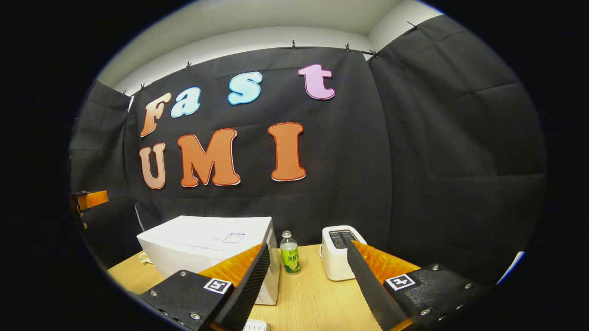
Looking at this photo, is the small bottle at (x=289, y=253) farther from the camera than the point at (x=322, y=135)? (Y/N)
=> N.
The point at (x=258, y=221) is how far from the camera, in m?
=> Close to 0.497 m.
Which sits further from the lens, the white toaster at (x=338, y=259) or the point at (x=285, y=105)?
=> Probably the point at (x=285, y=105).
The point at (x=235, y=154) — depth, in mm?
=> Looks like 740 mm.
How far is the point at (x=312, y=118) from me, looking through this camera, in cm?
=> The camera is 76.5 cm from the point at (x=312, y=118).
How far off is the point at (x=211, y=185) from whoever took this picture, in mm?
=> Its depth is about 730 mm.
